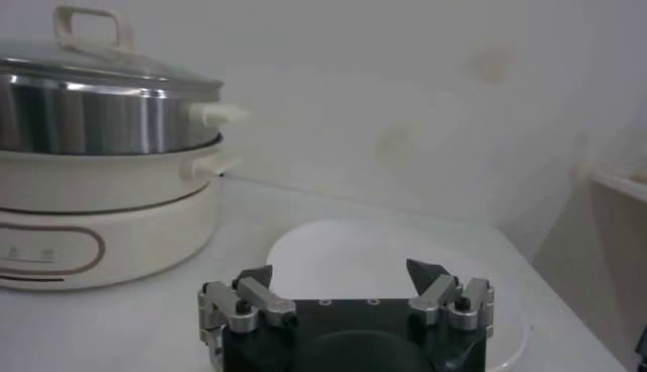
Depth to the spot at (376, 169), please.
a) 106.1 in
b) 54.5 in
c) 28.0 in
c) 28.0 in

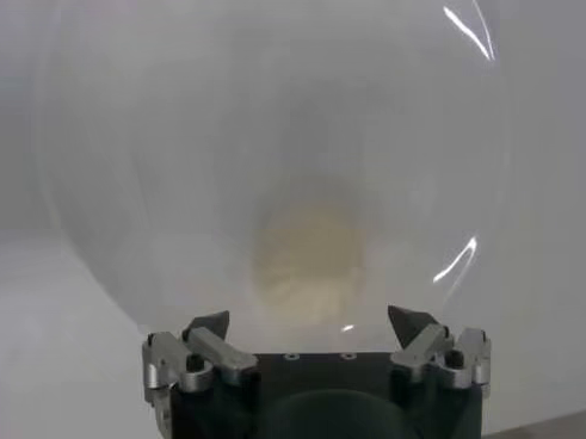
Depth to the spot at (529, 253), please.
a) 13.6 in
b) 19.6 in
a) 13.6 in

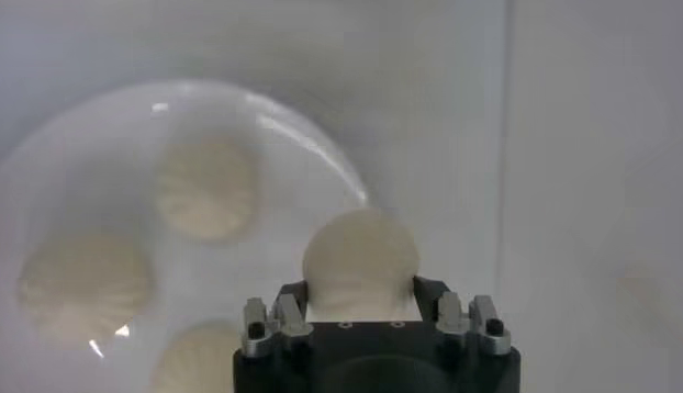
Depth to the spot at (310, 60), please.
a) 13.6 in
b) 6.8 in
a) 13.6 in

